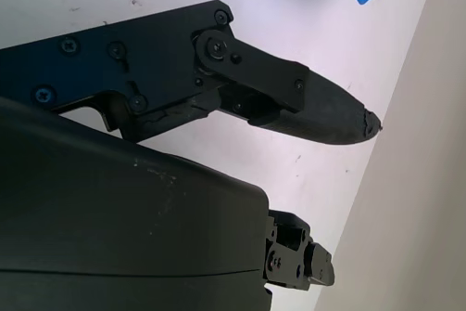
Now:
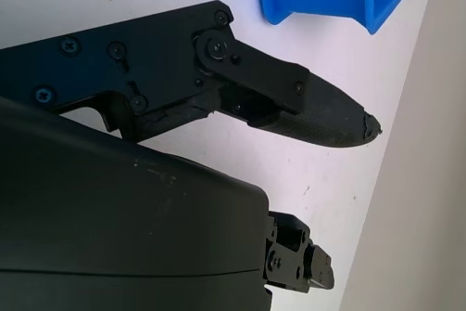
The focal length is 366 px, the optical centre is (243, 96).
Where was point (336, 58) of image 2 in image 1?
[333, 31]
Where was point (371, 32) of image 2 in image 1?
[361, 2]
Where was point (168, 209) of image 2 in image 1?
on the gripper
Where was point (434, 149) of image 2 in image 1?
[429, 126]
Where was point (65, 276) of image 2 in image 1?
on the gripper
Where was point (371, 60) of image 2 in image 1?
[369, 36]
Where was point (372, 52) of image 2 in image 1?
[371, 28]
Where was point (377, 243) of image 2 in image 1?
[368, 215]
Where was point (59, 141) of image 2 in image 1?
on the gripper
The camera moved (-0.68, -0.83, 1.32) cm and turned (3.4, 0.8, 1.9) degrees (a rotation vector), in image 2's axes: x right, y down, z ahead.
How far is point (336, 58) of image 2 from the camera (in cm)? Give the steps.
Same point in image 1: (333, 31)
Lens distortion: small
Corrected for the turn = (333, 31) rotated by (-3.4, -0.8, -1.9) degrees = (325, 51)
Disparity in x = 325 - 336 = -11 px
Pixels from centre = 325 - 243 = 82 px
Depth = (focal length * move right - pixels from centre * move ahead) / disparity = (366 * (-0.68) - 82 * 1.32) / (-11) = (-248.88 - 108.24) / (-11) = -357.12 / (-11) = 32.5 cm
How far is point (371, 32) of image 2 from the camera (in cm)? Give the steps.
Same point in image 1: (361, 2)
Lens distortion: small
Corrected for the turn = (361, 2) rotated by (-3.4, -0.8, -1.9) degrees = (351, 21)
Disparity in x = 351 - 371 = -20 px
Pixels from centre = 351 - 243 = 108 px
Depth = (focal length * move right - pixels from centre * move ahead) / disparity = (366 * (-0.68) - 108 * 1.32) / (-20) = (-248.88 - 142.56) / (-20) = -391.44 / (-20) = 19.6 cm
